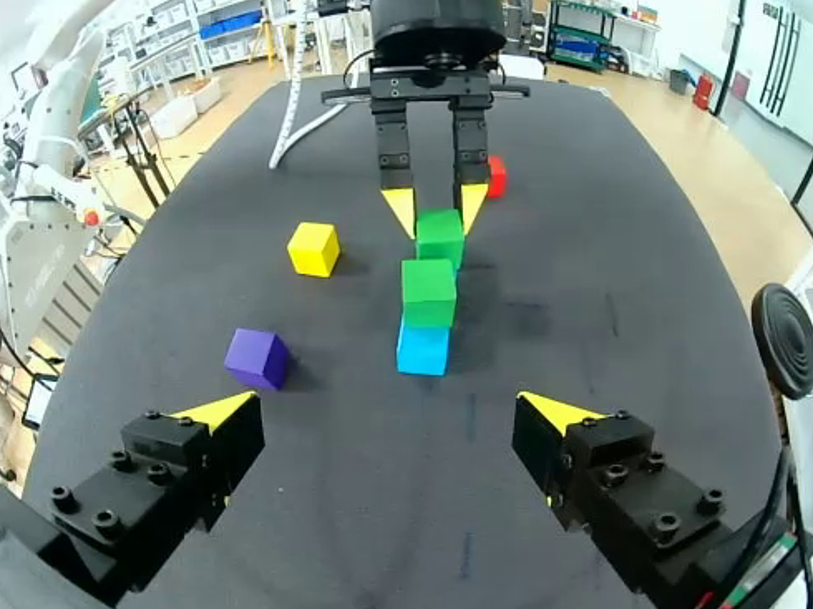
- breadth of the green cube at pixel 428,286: 2.8 cm.
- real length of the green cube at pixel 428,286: 4.0 cm.
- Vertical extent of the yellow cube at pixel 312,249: 3.0 cm.
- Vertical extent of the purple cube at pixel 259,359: 3.1 cm.
